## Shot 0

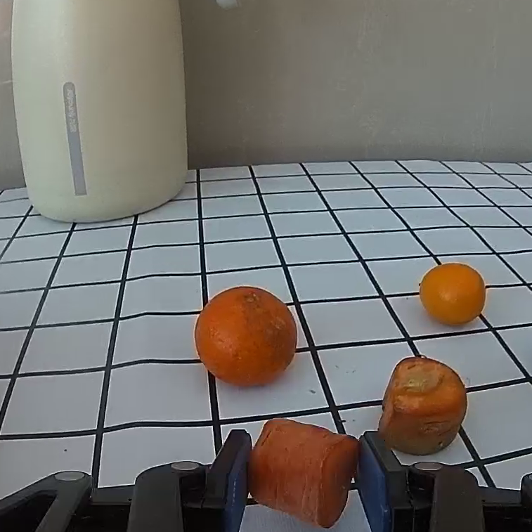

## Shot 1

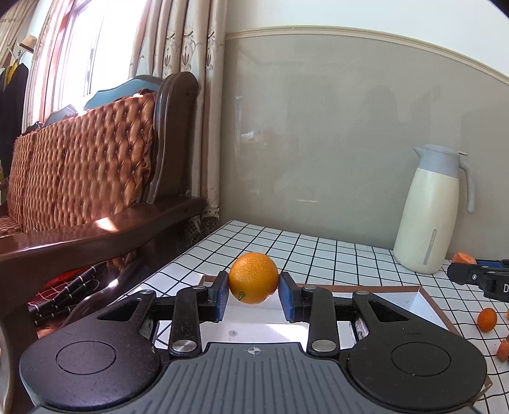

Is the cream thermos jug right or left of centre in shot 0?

left

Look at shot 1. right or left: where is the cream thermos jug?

right

